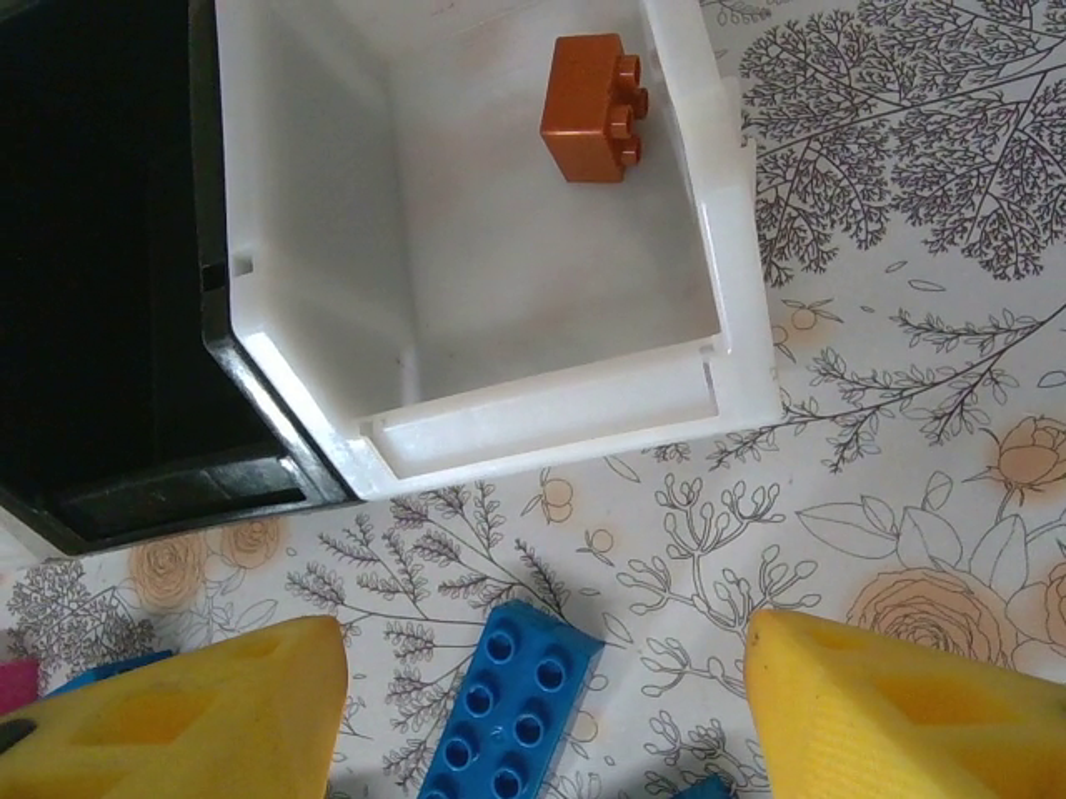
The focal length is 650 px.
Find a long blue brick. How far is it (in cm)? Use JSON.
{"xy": [508, 699], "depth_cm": 18.0}
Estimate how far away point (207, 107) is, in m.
0.172
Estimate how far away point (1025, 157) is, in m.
0.177
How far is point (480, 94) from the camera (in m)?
0.235
